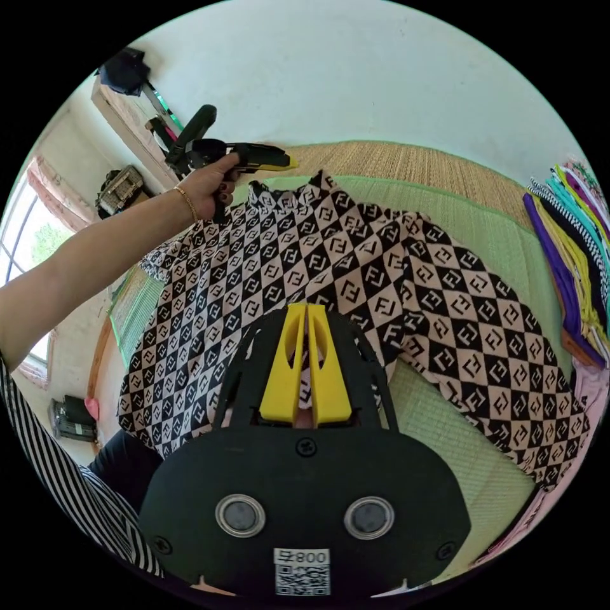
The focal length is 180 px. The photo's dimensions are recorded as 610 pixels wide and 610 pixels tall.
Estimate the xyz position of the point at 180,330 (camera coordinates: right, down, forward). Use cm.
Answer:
(-28.8, 5.2, 34.1)

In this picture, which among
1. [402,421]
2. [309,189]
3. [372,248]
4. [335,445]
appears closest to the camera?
[335,445]

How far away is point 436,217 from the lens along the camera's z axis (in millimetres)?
274

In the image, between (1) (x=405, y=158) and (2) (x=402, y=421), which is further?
(1) (x=405, y=158)

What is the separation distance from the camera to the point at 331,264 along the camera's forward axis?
28.4cm

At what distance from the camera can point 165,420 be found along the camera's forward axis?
250 millimetres

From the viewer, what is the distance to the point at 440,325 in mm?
201

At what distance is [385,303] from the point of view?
22.9 centimetres

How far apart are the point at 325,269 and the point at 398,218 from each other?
0.157 metres

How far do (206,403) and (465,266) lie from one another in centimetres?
46.1

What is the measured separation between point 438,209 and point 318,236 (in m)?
0.263

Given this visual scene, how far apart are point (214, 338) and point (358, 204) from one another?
38.0cm

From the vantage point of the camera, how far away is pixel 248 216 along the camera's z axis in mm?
431

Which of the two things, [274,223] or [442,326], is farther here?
[274,223]

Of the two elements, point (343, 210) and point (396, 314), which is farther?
point (343, 210)

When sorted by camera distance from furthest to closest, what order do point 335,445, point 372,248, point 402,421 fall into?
1. point 372,248
2. point 402,421
3. point 335,445

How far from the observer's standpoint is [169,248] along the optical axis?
0.466 meters

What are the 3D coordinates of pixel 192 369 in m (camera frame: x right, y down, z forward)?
(-0.220, 0.117, 0.287)

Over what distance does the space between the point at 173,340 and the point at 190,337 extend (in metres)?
0.064

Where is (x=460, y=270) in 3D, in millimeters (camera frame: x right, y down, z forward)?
(237, -58, 215)

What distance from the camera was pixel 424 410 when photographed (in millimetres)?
177

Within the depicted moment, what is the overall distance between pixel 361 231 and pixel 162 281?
612mm

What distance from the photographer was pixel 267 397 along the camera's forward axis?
6.4 centimetres
